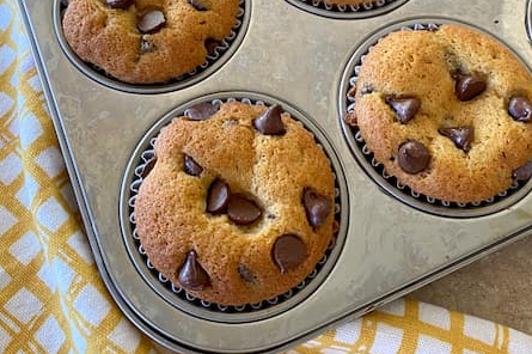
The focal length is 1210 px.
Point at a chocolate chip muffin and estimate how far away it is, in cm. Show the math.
Pixel: (237, 202)
Opposite edges: (208, 300), (263, 107)
Apparent span = √((263 - 208)² + (300 - 107)²) = 201 px
Physical span ≈ 6.2 cm
Depth = focal length · physical span / apparent span = 1210 · 6.2 / 201 = 37.3 cm
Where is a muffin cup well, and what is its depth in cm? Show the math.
Pixel: (181, 293)
Opposite edges: (126, 176), (331, 267)
Apparent span = √((331 - 126)² + (267 - 176)²) = 224 px
Physical span ≈ 6.9 cm
Depth = focal length · physical span / apparent span = 1210 · 6.9 / 224 = 37.3 cm
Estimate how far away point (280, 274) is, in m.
0.37
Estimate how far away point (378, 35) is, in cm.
41.7
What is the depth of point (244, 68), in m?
0.41
